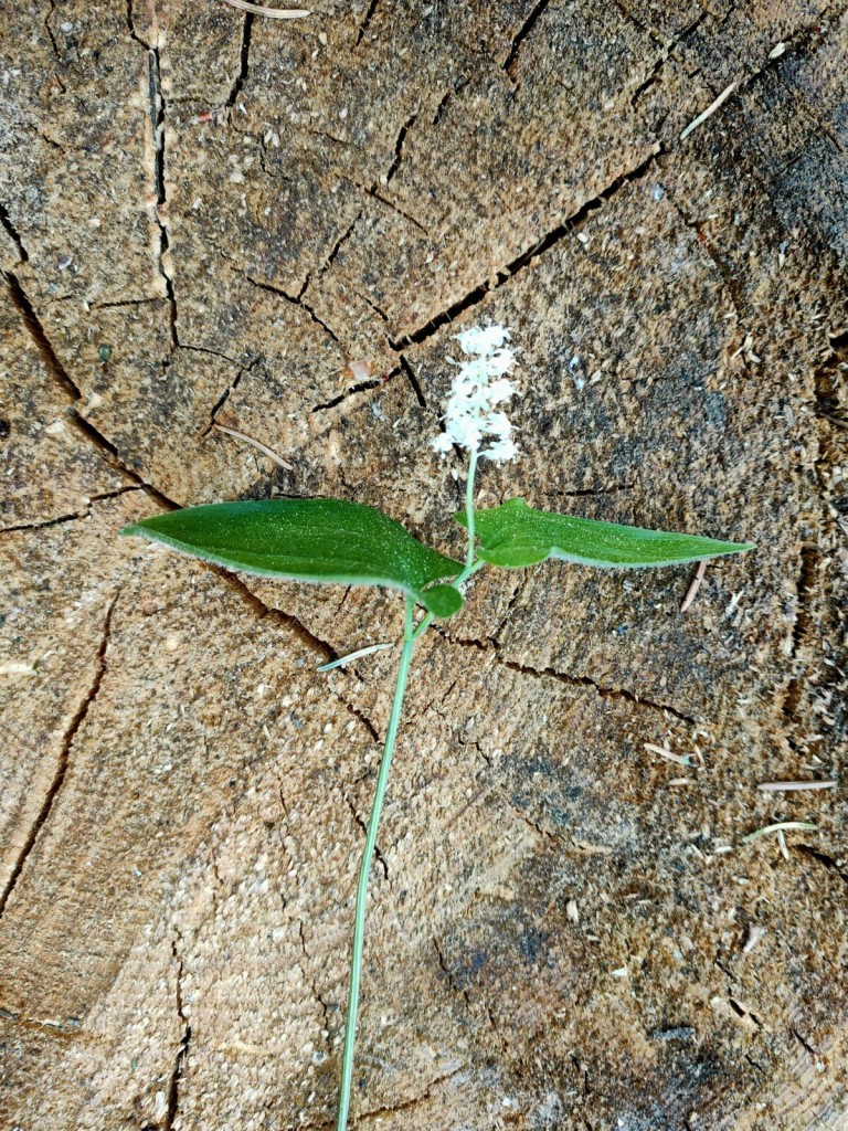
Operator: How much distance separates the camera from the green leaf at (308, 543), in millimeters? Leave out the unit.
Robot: 194
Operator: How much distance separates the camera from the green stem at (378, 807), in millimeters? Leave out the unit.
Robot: 194
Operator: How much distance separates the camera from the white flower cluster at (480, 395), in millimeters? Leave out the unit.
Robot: 215
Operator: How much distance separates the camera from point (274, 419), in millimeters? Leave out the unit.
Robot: 219
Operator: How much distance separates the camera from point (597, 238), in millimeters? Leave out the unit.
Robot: 217
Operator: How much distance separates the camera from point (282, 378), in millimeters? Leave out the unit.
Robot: 218
